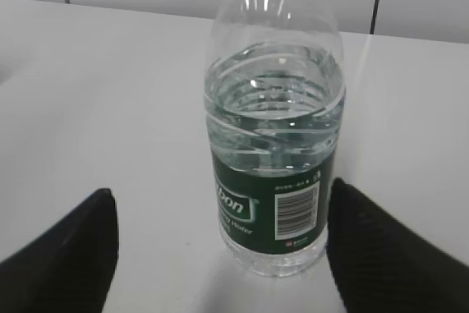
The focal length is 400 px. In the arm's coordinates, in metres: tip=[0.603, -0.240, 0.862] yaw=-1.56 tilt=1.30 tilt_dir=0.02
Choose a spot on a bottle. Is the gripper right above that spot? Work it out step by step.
Bottle: at (273, 155)
Spot straight below the gripper: below the picture
Gap right in the picture ≈ 0.019 m
Gap up in the picture ≈ 0.036 m
Picture right, in the arm's axes = (cos(yaw), sin(yaw)) = (cos(-1.56), sin(-1.56)) = (0.011, -1.000)
Picture up, in the arm's axes = (-sin(yaw), cos(yaw)) = (1.000, 0.011)
Move = gap right × picture right + gap up × picture up = 0.019 × (0.011, -1.000) + 0.036 × (1.000, 0.011) = (0.036, -0.019) m
Target = tip + move = (0.603, -0.240) + (0.036, -0.019) = (0.639, -0.259) m
Distance to move = √(0.036² + (-0.019)²) = 0.041 m
Lined up (within 0.02 m)? 0.041 ≥ 0.02, so no
